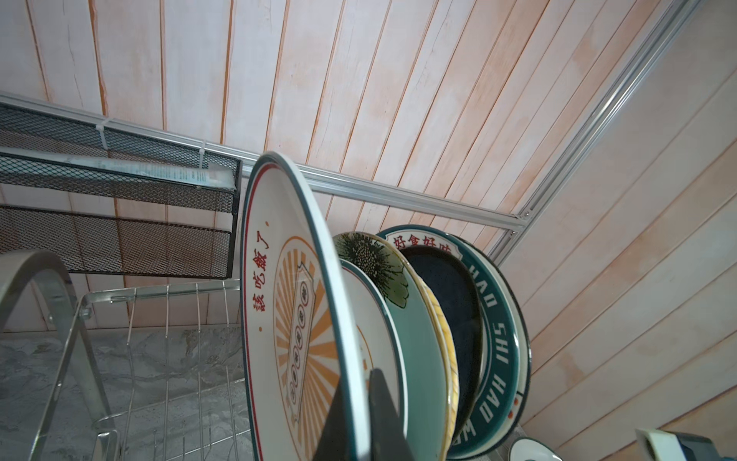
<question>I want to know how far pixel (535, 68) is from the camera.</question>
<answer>About 51.8 cm.</answer>
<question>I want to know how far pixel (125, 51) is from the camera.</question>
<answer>About 32.6 cm.</answer>
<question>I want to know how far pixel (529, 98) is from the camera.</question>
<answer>About 55.1 cm.</answer>
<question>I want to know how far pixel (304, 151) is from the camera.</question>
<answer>About 47.0 cm.</answer>
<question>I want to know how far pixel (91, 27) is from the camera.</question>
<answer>About 30.6 cm.</answer>
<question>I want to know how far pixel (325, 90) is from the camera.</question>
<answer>About 42.7 cm.</answer>
